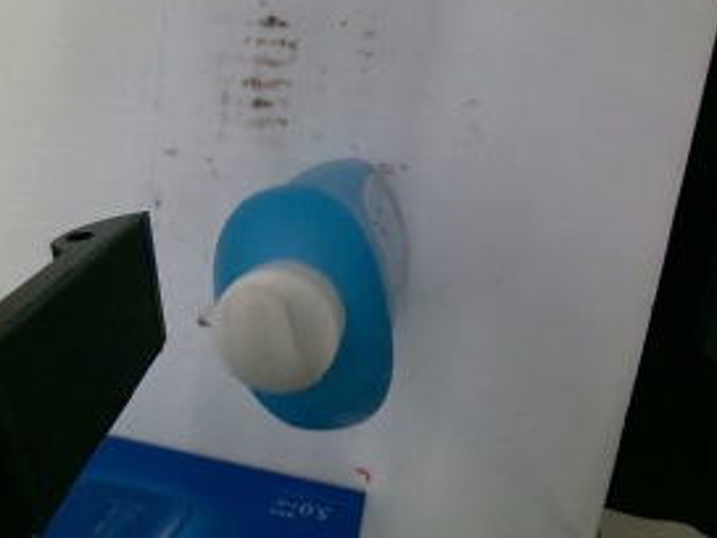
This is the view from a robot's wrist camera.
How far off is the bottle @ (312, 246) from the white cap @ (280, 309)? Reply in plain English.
About 1.2 in apart.
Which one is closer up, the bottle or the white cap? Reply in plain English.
The white cap is in front.
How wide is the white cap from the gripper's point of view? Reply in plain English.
Best guess: 1.3 in.
